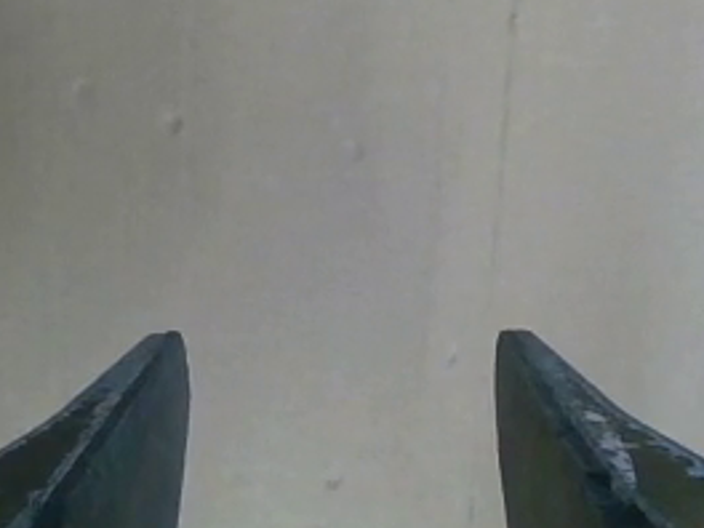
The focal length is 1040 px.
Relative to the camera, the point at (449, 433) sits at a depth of 9.6 inches.
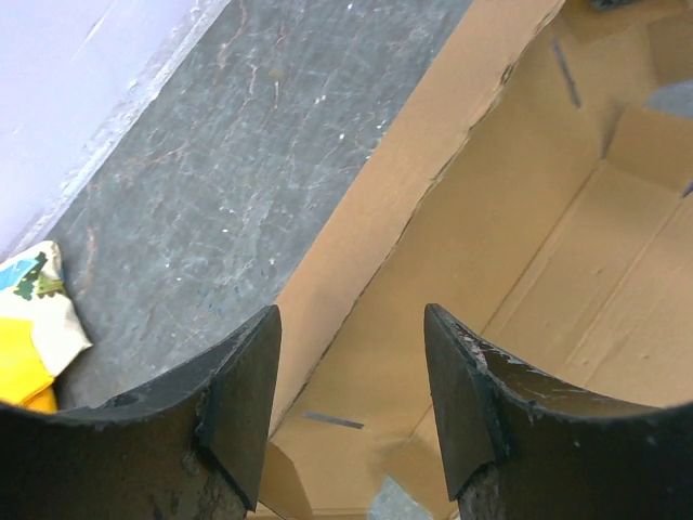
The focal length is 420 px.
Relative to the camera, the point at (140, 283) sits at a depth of 18.2 inches.
